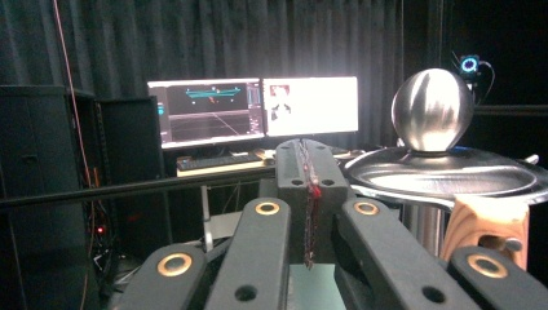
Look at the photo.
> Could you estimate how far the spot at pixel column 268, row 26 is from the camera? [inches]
78.9
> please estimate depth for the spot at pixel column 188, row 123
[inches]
60.0
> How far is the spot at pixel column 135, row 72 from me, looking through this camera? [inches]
70.7
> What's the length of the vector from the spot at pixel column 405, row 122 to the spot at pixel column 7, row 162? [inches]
59.1
